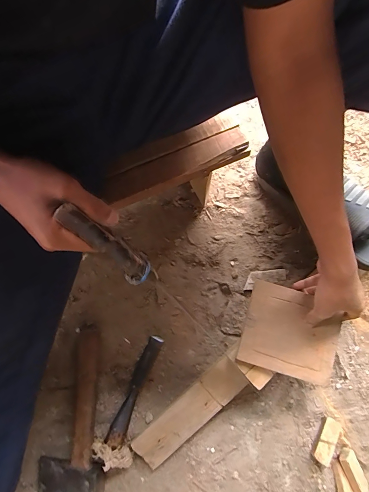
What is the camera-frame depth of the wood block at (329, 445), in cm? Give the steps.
Opposite edges: (335, 420), (319, 463)
Physical span parallel to the image plane ≈ 7.7 cm
Span in pixels = sqrt((335 - 319)^2 + (463 - 420)^2) = 46 px
Focal length ≈ 300 px
Distance from the camera = focal length * physical span / span in pixels = 300 * 7.7 / 46 = 50.2 cm
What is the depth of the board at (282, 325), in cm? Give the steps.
Opposite edges: (245, 319), (337, 346)
Physical span parallel to the image plane ≈ 14.4 cm
Span in pixels = sqrt((337 - 245)^2 + (346 - 319)^2) = 96 px
Distance from the camera = focal length * physical span / span in pixels = 300 * 14.4 / 96 = 45.0 cm
